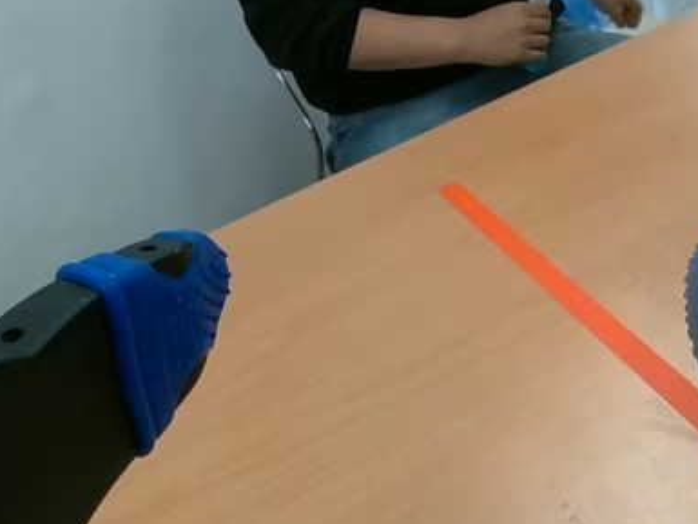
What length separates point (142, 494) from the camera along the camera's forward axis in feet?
1.482

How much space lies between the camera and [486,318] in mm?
482

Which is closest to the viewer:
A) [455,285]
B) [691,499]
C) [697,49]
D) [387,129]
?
[691,499]

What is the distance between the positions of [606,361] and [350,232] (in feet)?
0.800

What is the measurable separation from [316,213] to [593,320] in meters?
0.269

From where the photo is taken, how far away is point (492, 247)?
53.4cm

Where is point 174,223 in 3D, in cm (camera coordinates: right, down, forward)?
(-25.8, -5.8, 108.6)

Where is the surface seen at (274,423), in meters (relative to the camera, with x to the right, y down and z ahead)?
(-0.047, 0.103, 0.465)

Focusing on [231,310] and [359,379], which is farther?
[231,310]

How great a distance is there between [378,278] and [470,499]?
200 millimetres

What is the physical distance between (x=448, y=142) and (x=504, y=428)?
32.6 centimetres

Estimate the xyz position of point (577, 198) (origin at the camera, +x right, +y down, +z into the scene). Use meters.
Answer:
(0.180, -0.050, 0.549)

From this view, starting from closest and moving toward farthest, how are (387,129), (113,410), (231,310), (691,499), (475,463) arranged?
1. (113,410)
2. (691,499)
3. (475,463)
4. (231,310)
5. (387,129)

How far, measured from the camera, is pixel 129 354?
102 millimetres

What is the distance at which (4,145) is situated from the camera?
0.872 m

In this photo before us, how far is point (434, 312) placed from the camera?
499 mm

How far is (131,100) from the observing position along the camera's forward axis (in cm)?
97.7

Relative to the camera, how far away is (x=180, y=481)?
452 millimetres

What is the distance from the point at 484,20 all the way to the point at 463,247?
452 mm

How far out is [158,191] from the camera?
105.1 centimetres

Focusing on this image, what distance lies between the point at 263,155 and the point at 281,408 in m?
0.761

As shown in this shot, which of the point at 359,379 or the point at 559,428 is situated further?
the point at 359,379

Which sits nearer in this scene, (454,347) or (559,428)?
(559,428)
